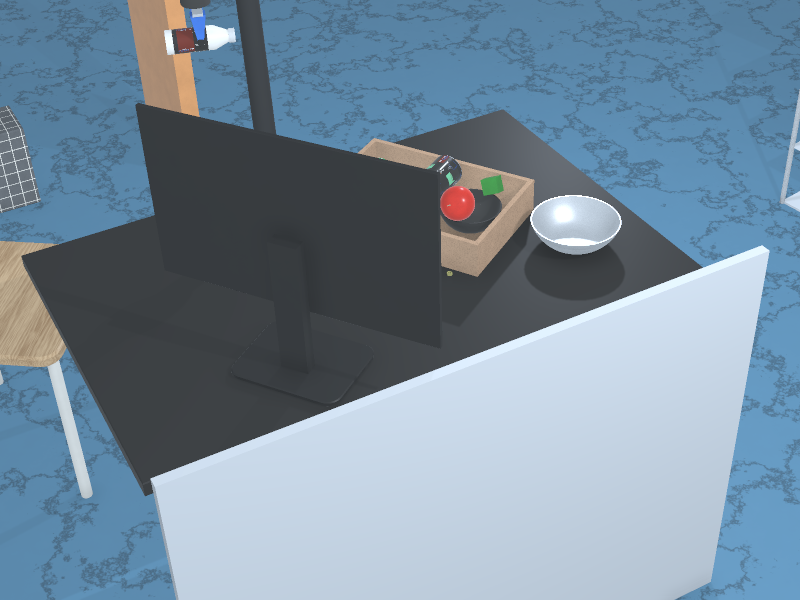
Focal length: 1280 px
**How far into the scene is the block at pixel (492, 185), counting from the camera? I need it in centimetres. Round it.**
260 centimetres

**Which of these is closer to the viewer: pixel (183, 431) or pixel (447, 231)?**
Pixel (183, 431)

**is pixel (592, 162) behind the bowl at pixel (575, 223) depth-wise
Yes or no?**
Yes

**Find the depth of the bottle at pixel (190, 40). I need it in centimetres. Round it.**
266 centimetres

